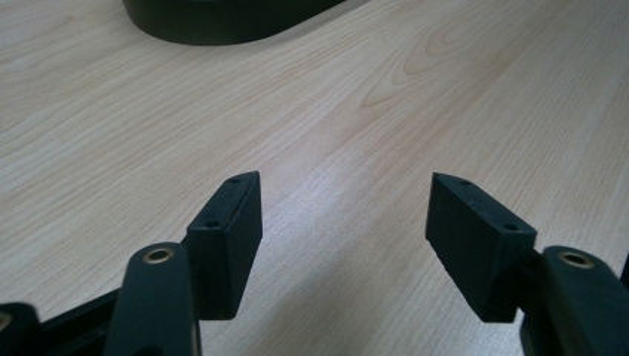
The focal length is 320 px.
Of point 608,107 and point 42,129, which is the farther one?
point 608,107

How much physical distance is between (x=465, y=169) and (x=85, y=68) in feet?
0.772

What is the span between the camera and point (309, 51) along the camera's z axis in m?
0.222

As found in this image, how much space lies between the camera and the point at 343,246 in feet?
0.445

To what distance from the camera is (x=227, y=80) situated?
200mm

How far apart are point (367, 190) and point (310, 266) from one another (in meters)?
0.046

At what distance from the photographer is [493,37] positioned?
9.46 inches

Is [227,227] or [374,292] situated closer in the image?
[227,227]

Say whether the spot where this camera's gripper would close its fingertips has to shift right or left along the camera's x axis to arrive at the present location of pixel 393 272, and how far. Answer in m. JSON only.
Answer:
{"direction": "right", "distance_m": 0.022}

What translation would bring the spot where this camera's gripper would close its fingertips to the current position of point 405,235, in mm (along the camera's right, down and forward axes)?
(30, 17, 26)

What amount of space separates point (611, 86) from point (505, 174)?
4.78 inches

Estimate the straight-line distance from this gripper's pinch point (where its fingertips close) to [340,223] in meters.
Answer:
0.032

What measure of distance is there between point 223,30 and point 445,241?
19.8 cm

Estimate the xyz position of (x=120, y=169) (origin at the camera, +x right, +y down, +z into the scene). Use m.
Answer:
(-0.095, -0.004, 0.156)

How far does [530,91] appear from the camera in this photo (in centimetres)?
20.3

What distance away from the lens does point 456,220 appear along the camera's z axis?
0.273 feet

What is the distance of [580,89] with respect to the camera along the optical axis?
0.674 ft

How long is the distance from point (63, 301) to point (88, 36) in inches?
7.65

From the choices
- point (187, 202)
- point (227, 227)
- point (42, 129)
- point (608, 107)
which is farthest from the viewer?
point (608, 107)

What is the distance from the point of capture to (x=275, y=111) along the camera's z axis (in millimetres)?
184

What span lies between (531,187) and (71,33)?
1.011 ft

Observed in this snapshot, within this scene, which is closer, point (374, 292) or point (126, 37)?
point (374, 292)

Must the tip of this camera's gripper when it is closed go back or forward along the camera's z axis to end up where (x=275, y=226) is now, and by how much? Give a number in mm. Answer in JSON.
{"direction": "forward", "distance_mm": 27}

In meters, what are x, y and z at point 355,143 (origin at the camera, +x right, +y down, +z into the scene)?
(0.022, -0.019, 0.172)

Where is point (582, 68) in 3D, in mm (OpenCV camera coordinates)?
(183, -75, 219)

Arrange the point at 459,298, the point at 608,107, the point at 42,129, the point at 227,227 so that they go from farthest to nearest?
the point at 608,107 > the point at 42,129 > the point at 459,298 > the point at 227,227

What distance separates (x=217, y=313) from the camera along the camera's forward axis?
74mm
